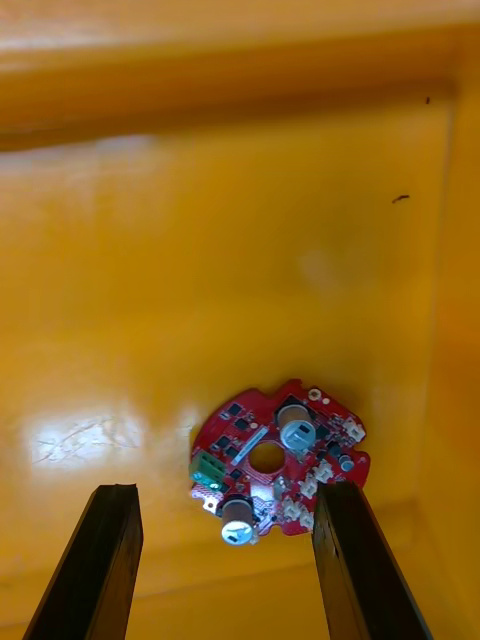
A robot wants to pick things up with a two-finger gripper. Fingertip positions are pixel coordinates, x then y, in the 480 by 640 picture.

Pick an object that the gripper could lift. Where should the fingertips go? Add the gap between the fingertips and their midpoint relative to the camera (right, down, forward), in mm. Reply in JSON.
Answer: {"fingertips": [[189, 491], [226, 447]], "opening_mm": 32, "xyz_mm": [-11, 79, 194]}

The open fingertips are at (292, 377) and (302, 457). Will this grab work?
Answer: Yes

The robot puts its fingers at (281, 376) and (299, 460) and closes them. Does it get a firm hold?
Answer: Yes

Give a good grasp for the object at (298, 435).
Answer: [[255, 435], [329, 404]]

